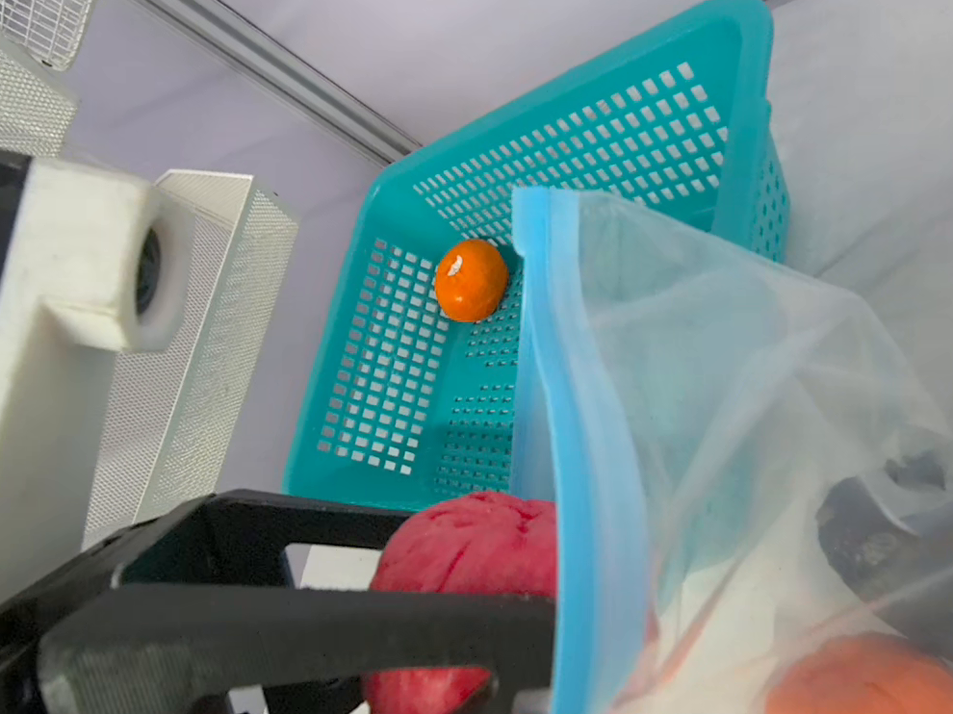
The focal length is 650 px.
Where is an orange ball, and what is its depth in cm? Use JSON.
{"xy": [471, 279], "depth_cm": 50.2}
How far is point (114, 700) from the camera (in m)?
0.093
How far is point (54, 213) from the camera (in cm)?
11.1
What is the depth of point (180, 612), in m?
0.102
